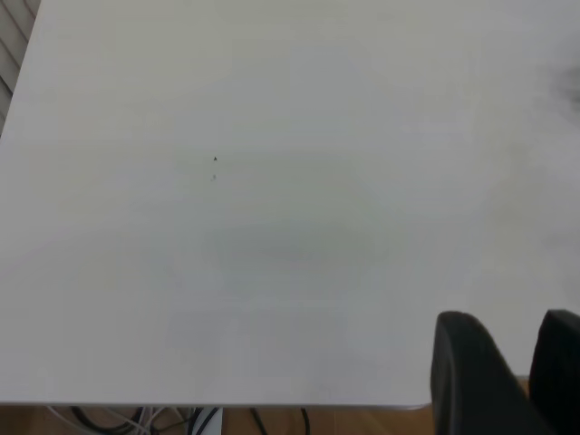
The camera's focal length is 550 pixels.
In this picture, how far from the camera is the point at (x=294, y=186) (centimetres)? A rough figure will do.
54cm

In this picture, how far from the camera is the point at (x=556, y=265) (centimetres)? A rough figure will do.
51cm

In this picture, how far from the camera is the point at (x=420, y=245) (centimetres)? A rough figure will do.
51cm

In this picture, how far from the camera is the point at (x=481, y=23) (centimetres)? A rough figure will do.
64cm

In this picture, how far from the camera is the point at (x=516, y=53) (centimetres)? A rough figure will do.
62cm

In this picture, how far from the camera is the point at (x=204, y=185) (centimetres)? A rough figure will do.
54cm

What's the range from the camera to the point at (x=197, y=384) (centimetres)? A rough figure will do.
46cm

